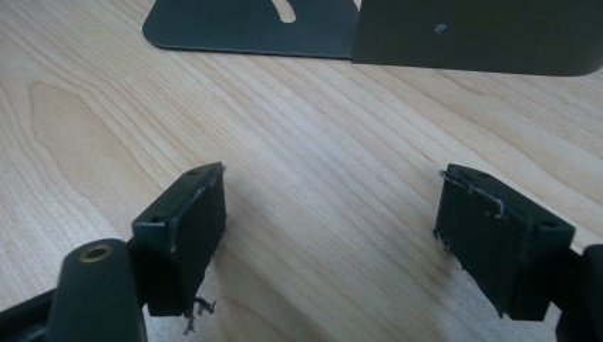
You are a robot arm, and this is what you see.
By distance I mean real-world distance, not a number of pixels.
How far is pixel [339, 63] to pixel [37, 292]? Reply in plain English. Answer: About 14 cm.
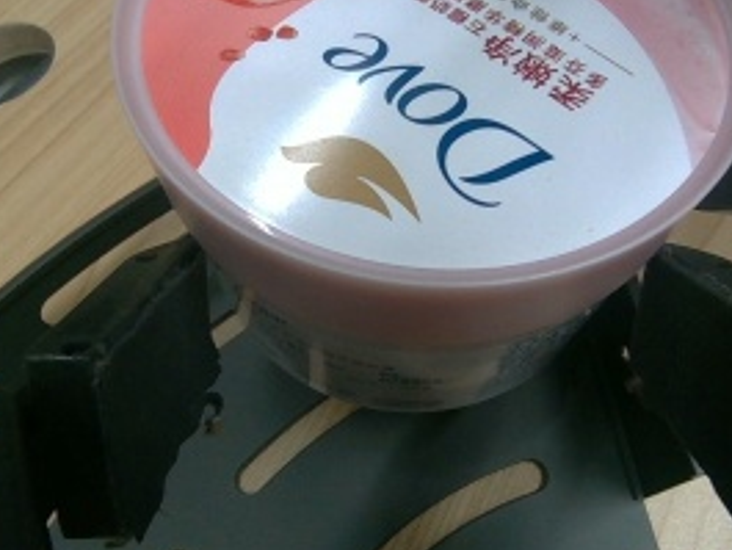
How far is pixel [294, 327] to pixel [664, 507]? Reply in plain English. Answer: About 12 cm.
